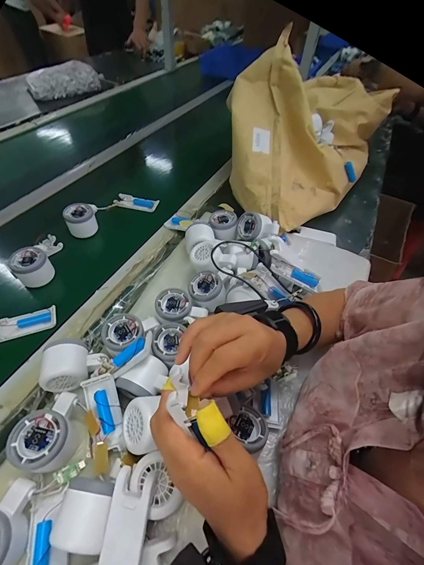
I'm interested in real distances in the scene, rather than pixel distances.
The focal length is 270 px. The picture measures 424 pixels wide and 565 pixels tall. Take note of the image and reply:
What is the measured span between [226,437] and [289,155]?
0.595 meters

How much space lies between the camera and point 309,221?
653 mm

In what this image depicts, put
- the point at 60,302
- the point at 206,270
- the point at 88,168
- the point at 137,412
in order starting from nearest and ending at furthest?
the point at 137,412
the point at 206,270
the point at 60,302
the point at 88,168

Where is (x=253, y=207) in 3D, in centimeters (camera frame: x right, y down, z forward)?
(9.5, -17.4, 62.3)

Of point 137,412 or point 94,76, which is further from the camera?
point 94,76

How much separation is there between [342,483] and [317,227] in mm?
525

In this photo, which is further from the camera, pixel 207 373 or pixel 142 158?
pixel 142 158

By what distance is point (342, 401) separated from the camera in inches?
11.51

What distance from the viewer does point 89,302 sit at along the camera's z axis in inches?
18.82

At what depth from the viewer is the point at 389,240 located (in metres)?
1.222

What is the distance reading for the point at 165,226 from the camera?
61.3cm

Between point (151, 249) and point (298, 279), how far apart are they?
300mm

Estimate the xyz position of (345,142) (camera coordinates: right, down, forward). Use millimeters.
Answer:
(410, -431, 831)

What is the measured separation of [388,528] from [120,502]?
22.9cm

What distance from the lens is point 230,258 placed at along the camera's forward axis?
18.74 inches

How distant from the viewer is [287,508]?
0.908 ft

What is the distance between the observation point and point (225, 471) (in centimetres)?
21.0

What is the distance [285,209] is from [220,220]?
0.147 meters

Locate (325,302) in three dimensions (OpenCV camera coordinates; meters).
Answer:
(0.184, 0.032, 0.439)

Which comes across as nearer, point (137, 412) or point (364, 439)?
point (364, 439)

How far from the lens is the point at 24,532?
27.9 centimetres

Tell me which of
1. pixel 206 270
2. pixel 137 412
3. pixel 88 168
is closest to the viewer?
pixel 137 412

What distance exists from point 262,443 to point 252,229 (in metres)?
0.369
